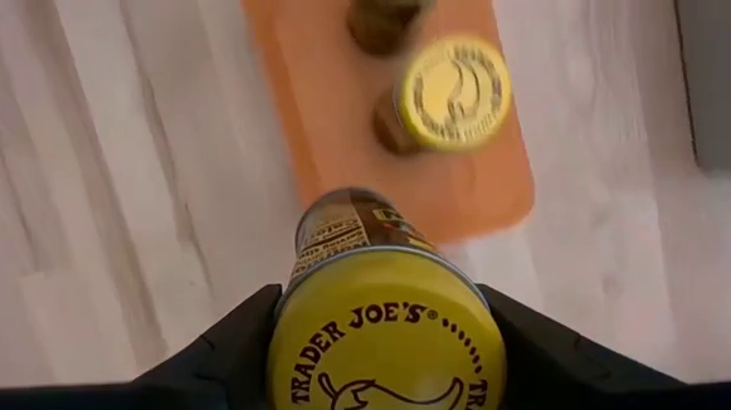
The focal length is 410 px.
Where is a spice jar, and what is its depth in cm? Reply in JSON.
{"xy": [440, 112], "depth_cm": 17.7}
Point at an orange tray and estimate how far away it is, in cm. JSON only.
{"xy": [463, 195], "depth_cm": 29.3}
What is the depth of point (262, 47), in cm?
27.8
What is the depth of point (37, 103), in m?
0.282
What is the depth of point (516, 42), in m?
0.278
